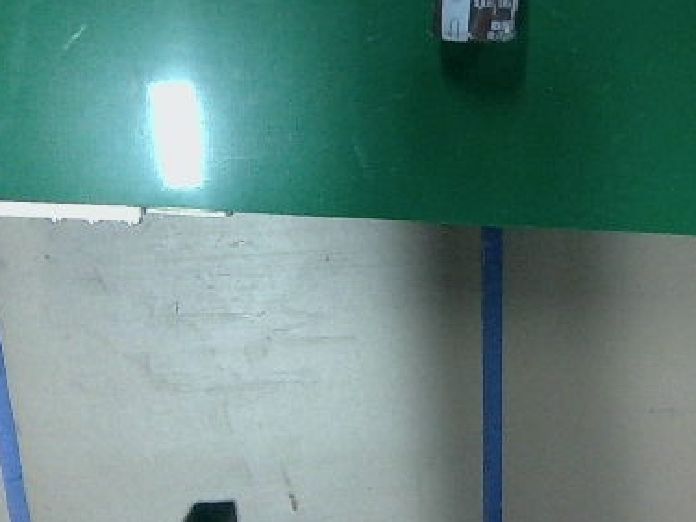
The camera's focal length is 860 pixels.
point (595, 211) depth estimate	325 millimetres
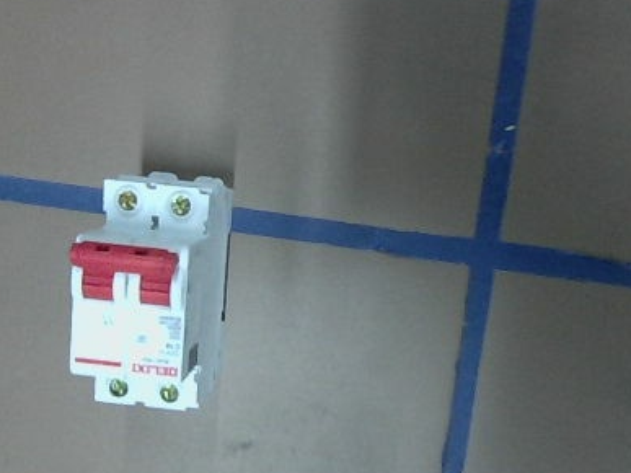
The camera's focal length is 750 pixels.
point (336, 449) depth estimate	311 millimetres
